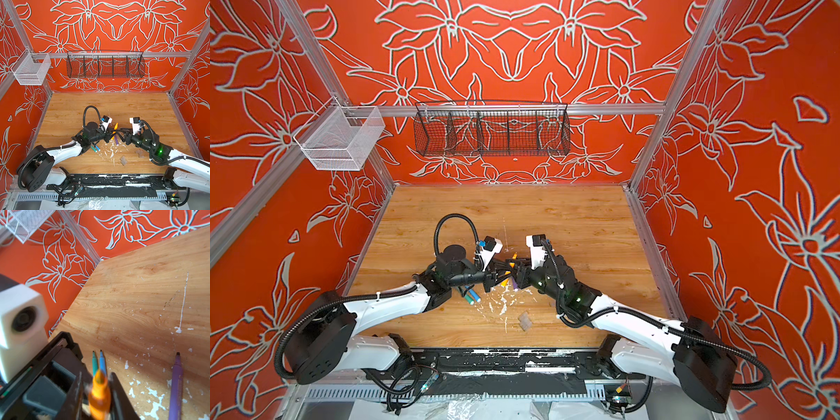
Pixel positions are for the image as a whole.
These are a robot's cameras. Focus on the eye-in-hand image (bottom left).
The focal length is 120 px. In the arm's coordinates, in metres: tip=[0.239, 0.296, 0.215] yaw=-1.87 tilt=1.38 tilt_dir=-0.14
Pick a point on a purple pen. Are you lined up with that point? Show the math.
Purple pen: pixel (176, 382)
Going straight down, the gripper lands at: (167, 416)
Error right in the picture: about 0.034 m
Error up in the picture: about 0.039 m
Picture right, in the arm's axes = (cos(yaw), sin(yaw)) = (cos(-1.87), sin(-1.87)) = (-0.295, -0.956)
Picture up, in the arm's axes = (-sin(yaw), cos(yaw)) = (0.956, -0.295)
Move = error right * picture right + error up * picture up = 0.034 * (-0.295, -0.956) + 0.039 * (0.956, -0.295) = (0.027, -0.044) m
Target = tip + move = (0.239, 0.296) + (0.027, -0.044) = (0.266, 0.252) m
Distance to move = sqrt(0.027^2 + (-0.044)^2) = 0.052 m
Lined up (within 0.02 m)? 0.052 >= 0.02, so no
